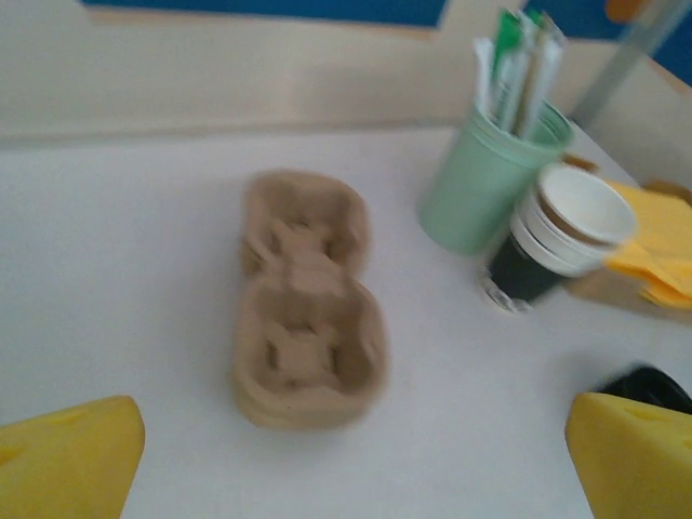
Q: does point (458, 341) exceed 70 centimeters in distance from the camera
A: No.
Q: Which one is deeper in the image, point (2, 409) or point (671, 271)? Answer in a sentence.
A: Point (671, 271) is the more distant one.
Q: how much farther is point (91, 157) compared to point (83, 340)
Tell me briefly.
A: 12.0 centimeters.
